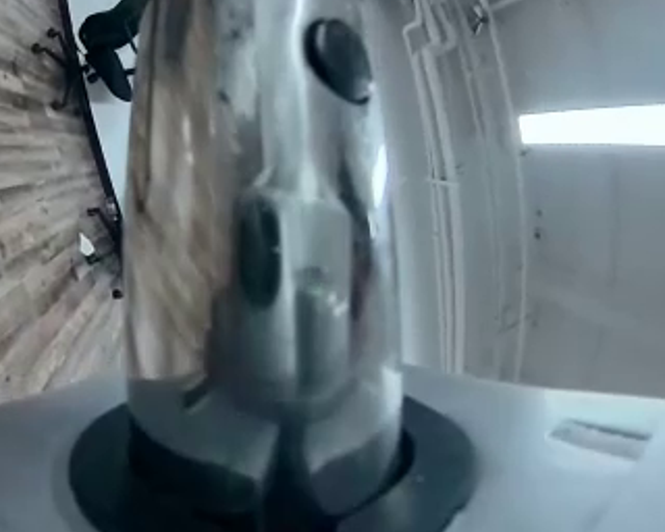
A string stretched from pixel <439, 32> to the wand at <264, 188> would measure 9.8 ft.
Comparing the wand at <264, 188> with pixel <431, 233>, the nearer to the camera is the wand at <264, 188>.
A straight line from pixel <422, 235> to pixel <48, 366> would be 10.8 ft long.
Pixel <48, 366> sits 3.2 ft from the camera.
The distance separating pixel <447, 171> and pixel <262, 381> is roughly 9.5 ft.
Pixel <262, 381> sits 0.2 ft from the camera.
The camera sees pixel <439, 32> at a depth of 7.2 ft.
